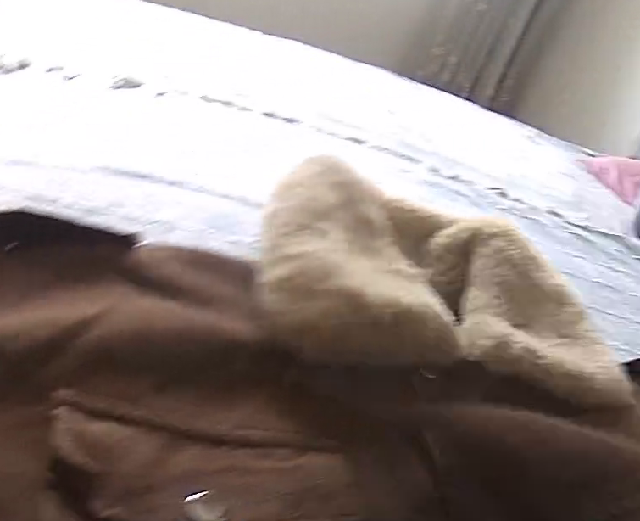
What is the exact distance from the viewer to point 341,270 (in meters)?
0.337

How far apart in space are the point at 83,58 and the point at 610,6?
2004 mm

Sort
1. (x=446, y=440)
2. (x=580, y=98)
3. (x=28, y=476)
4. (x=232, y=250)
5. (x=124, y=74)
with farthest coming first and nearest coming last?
(x=580, y=98), (x=124, y=74), (x=232, y=250), (x=446, y=440), (x=28, y=476)

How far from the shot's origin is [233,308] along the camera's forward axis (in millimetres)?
313

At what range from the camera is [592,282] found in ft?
2.205

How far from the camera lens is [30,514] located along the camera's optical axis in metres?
0.184

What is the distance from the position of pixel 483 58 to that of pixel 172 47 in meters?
1.638

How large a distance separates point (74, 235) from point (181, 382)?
0.101 m

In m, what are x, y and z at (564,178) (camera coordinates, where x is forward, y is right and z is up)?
(1.142, 0.457, 0.170)

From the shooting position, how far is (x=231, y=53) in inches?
38.71

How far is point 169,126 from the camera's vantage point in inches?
23.28

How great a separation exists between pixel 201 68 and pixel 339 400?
651 mm

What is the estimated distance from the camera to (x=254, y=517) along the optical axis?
21.8cm

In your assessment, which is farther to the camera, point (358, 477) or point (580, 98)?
point (580, 98)

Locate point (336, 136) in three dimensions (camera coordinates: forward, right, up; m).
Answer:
(0.762, 0.017, 0.152)

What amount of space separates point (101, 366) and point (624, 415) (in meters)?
0.305

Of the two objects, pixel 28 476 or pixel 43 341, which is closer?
pixel 28 476

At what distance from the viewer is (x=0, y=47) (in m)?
0.663

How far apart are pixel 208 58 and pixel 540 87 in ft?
5.914

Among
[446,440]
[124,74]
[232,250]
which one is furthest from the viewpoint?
[124,74]

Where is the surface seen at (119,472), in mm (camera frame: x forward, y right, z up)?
(211, -74, -73)

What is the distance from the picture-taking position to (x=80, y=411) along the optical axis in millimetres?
227

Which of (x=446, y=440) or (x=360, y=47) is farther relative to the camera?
(x=360, y=47)
